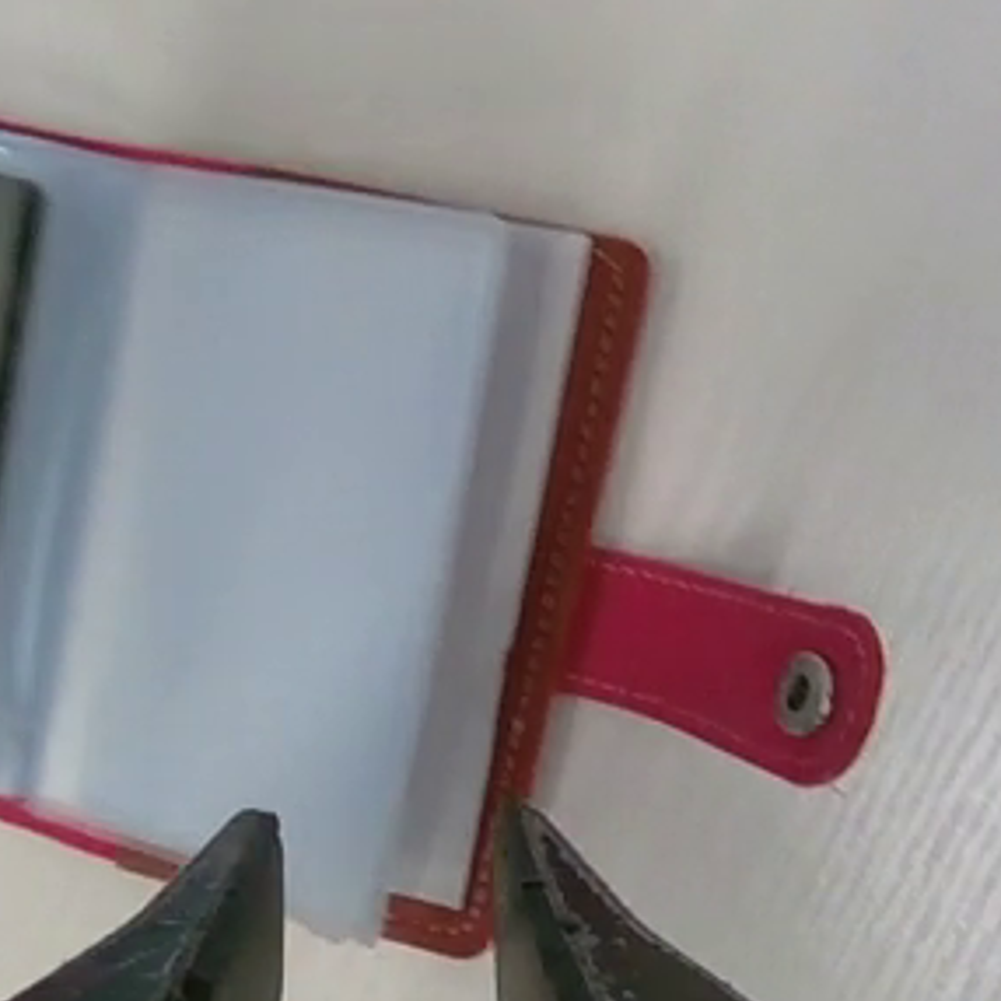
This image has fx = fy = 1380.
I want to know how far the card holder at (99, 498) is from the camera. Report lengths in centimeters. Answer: It's about 20.1 cm away.
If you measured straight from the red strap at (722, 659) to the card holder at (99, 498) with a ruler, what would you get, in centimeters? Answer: Estimated: 9.3 cm.
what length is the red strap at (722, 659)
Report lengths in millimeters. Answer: About 42 mm.
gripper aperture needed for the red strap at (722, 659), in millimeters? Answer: Close to 23 mm.
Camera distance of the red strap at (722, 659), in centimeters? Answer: Depth: 19.2 cm.
